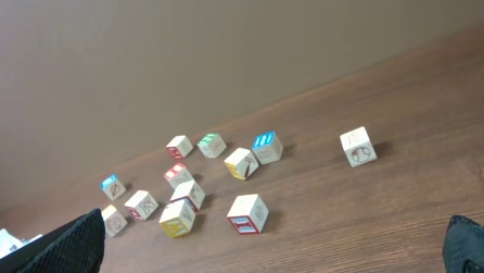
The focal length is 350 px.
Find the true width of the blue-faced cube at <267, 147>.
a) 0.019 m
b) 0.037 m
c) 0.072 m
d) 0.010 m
b
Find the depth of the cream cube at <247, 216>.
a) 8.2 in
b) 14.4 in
b
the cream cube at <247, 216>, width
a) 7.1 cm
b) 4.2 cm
b
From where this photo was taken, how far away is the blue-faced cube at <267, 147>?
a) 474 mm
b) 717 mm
a
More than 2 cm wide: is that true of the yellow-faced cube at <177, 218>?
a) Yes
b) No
a
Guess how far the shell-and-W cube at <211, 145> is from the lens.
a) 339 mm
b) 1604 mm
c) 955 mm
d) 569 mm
d
